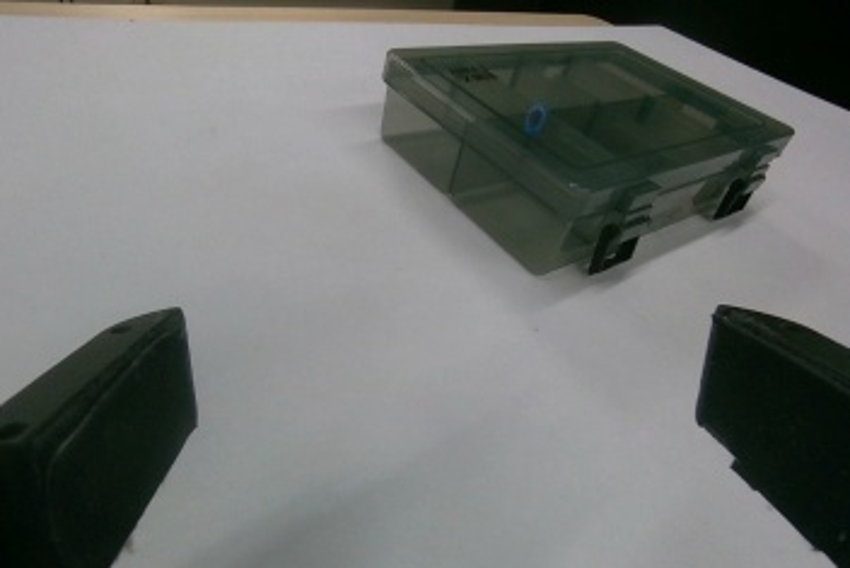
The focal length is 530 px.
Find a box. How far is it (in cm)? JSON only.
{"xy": [575, 143], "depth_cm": 22.6}
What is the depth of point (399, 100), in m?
0.268
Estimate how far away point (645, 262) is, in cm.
25.3
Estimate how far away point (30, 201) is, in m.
0.204
